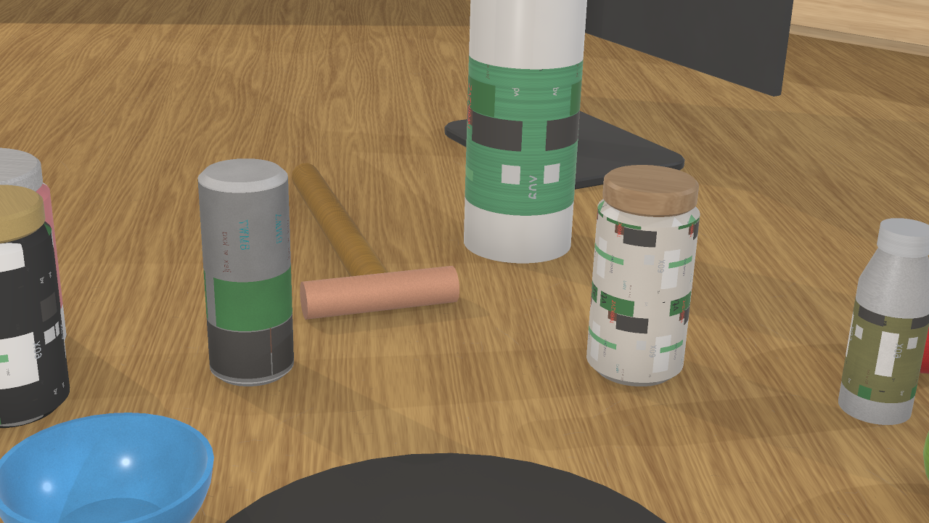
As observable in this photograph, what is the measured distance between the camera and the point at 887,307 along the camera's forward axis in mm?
689

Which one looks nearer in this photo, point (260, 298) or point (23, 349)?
point (23, 349)

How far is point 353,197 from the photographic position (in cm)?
106.4

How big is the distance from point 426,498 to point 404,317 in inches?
9.38

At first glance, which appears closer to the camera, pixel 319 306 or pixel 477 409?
pixel 477 409

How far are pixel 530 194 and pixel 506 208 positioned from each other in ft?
0.071

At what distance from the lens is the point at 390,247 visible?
0.957m

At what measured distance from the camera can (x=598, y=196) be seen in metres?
1.084

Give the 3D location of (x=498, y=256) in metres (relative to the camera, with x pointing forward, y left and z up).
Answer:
(0.935, -0.027, 0.004)

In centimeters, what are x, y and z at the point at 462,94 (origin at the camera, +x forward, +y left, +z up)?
(140.7, 0.2, 19.9)

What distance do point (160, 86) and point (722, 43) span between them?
0.716 m

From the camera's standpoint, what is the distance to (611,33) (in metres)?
1.097

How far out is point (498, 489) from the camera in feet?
2.036

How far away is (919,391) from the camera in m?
0.756

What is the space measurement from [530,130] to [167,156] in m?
0.432

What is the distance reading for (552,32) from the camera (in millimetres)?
866

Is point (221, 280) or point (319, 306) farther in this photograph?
point (319, 306)
